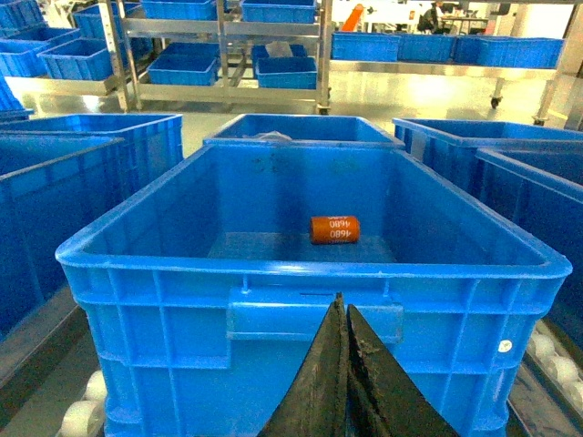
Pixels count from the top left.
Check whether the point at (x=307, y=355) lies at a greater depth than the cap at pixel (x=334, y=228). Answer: No.
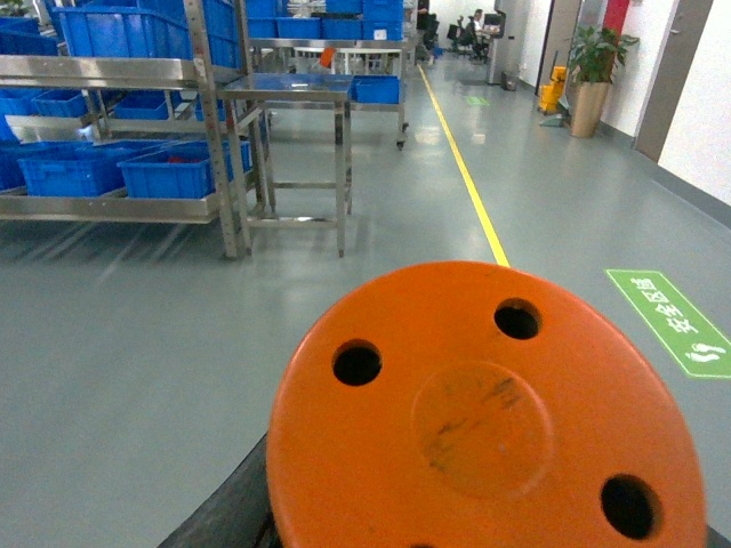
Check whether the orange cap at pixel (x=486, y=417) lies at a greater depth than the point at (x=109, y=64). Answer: No.
